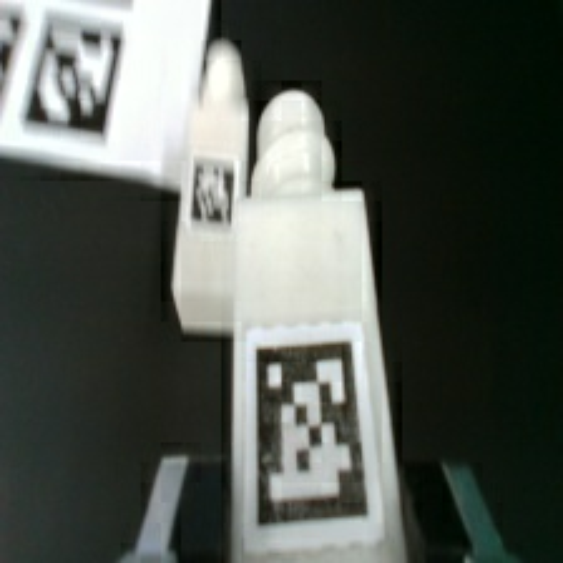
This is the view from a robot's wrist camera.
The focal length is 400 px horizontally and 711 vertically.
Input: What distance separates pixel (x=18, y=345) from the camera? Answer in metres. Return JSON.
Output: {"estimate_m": 0.196}
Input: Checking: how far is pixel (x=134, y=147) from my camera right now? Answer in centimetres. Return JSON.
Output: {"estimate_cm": 22.6}
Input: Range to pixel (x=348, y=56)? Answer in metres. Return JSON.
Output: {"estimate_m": 0.259}
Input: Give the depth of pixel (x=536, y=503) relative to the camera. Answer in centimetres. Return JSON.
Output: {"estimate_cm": 20.0}
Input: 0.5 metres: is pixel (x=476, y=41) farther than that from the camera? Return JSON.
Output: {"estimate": false}
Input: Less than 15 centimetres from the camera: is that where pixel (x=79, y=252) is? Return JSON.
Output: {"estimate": false}
